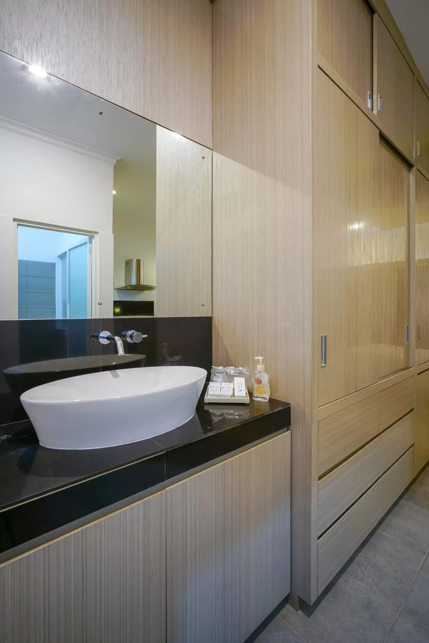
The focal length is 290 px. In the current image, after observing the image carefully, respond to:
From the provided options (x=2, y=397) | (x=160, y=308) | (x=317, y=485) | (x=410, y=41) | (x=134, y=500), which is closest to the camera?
(x=134, y=500)

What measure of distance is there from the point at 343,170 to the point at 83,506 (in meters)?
1.40

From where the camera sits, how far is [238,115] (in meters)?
1.31

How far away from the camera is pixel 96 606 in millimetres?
652

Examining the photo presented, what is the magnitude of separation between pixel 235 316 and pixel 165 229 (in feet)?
1.65

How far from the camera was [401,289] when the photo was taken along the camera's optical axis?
1694 millimetres

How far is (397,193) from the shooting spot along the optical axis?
5.46ft

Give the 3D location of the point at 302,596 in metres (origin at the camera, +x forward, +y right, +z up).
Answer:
(1.11, 0.33, -1.03)

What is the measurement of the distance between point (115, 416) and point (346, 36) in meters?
1.69

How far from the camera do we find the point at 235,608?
0.95 metres

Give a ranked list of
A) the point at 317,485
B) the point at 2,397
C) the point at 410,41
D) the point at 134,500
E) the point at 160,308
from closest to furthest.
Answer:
the point at 134,500 → the point at 2,397 → the point at 317,485 → the point at 160,308 → the point at 410,41

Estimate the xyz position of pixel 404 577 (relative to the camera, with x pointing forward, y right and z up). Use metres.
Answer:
(1.31, 0.85, -1.14)

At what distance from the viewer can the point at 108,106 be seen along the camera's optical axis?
1.12 meters

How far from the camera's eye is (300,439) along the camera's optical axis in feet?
3.57

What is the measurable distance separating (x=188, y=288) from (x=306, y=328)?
60cm

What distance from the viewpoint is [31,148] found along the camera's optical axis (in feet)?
3.23

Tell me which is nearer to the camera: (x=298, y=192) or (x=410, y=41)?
(x=298, y=192)

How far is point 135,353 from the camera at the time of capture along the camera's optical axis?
1.22 meters

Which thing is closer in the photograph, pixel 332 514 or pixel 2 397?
pixel 2 397

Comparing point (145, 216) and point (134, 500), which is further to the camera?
point (145, 216)

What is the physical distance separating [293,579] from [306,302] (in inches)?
42.2

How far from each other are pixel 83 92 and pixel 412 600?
2.34 m

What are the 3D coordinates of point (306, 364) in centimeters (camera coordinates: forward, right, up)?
(106, 33, -16)
